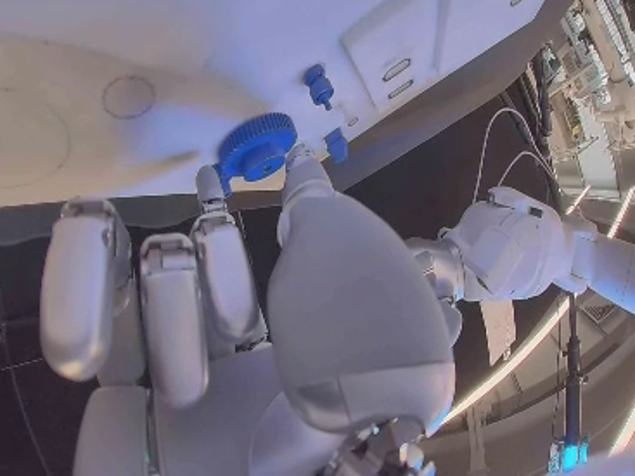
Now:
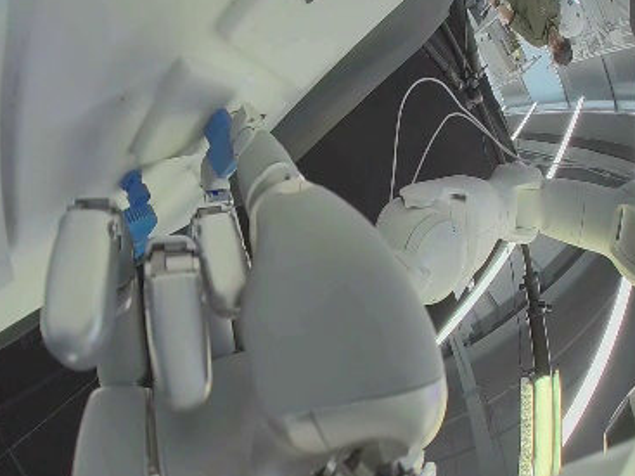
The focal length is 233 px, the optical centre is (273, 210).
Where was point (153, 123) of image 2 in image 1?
[379, 20]
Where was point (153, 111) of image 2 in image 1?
[383, 9]
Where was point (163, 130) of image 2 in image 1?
[381, 32]
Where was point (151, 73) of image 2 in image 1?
out of view
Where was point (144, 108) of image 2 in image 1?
[381, 1]
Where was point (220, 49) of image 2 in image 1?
out of view
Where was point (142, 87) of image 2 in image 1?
out of view
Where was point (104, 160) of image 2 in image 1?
[328, 26]
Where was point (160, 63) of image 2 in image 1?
out of view
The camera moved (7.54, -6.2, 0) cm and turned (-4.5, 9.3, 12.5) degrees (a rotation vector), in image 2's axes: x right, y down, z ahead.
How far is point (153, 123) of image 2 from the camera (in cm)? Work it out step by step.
Match in image 1: (379, 20)
Lens distortion: too large to triangulate
Estimated depth ~ 9.7 cm
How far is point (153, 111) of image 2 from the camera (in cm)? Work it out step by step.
Match in image 1: (383, 9)
Lens distortion: too large to triangulate
Estimated depth ~ 9.3 cm
